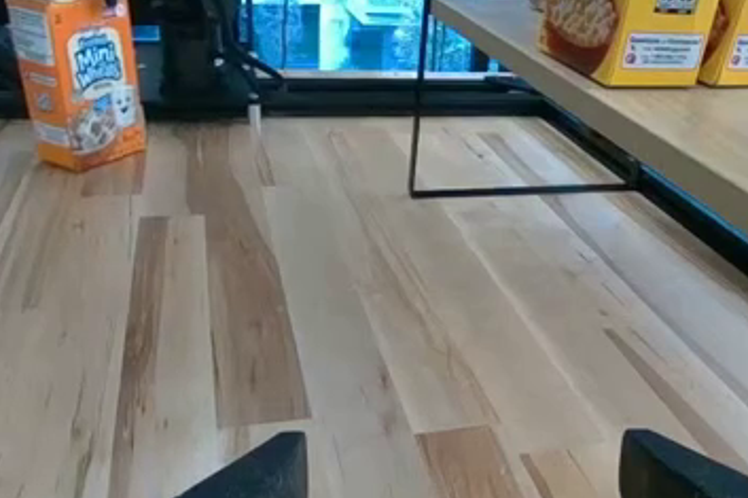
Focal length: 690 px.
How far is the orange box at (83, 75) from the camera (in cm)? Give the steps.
True span ≈ 8.1 cm
Edges: (24, 84), (133, 68)
Span in the image = sqrt((133 - 24)^2 + (84 - 68)^2) = 110 px
Distance = focal length * true span / span in the image = 690 * 8.1 / 110 = 50.8 cm
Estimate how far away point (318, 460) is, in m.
0.302
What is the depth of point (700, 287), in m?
0.464
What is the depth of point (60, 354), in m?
0.348
